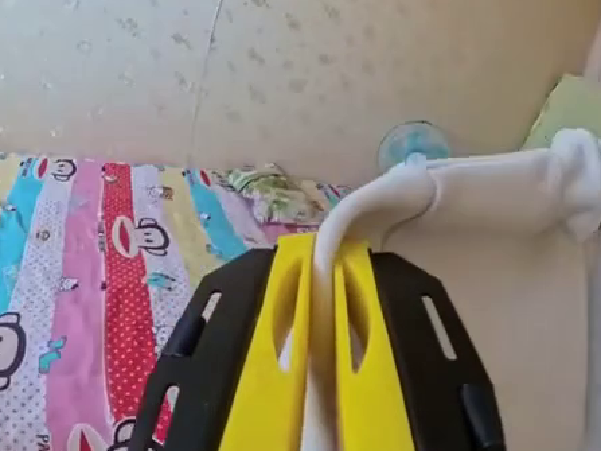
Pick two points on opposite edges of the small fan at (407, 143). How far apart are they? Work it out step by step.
True size: about 29.7 cm
Edges: (378, 150), (442, 136)
Size in pixels = sqrt((442 - 378)^2 + (150 - 136)^2) = 66 px
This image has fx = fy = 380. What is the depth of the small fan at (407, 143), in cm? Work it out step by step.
Depth = focal length * true size / size in pixels = 380 * 29.7 / 66 = 171.0 cm
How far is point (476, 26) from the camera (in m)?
1.698
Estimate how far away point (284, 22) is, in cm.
133.4
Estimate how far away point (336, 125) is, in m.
1.699
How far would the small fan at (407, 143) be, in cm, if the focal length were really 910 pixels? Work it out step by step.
Depth = focal length * true size / size in pixels = 910 * 29.7 / 66 = 409.5 cm
